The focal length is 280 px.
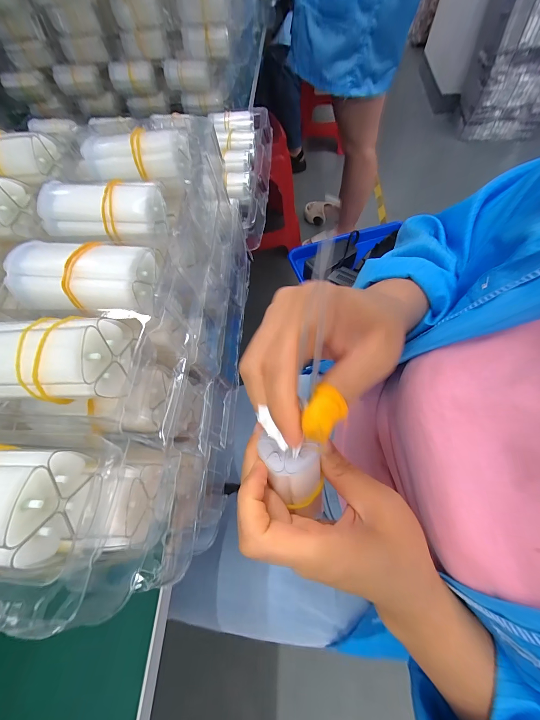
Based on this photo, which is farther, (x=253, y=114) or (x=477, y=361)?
(x=253, y=114)

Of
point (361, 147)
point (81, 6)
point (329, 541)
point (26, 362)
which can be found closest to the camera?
point (26, 362)

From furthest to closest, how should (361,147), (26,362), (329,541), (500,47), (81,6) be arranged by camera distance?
1. (500,47)
2. (361,147)
3. (81,6)
4. (329,541)
5. (26,362)

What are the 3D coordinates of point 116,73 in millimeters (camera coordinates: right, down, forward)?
(-236, -439, 432)

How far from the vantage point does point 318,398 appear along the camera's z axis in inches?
5.21

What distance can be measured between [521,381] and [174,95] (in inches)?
23.64

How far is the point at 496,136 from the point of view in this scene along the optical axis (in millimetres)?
1742

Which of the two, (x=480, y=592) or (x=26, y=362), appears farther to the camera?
(x=480, y=592)

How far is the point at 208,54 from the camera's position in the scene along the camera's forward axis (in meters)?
0.424

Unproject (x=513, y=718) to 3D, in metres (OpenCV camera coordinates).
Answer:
(0.123, 0.181, 0.142)

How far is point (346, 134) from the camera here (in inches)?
33.92

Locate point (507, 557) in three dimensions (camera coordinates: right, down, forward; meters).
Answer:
(0.121, 0.100, 0.143)

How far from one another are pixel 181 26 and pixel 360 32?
0.579m

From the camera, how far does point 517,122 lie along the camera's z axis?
1.678 m

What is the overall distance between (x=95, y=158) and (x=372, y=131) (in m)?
1.023

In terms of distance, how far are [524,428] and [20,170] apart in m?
0.351

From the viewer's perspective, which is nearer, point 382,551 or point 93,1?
point 382,551

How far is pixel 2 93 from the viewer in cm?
46.7

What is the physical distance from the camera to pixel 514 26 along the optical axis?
148.1cm

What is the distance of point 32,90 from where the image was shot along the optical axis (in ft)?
1.522

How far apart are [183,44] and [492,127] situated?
219.1 centimetres

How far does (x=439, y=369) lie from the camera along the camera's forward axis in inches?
7.49

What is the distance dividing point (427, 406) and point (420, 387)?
0.014 m
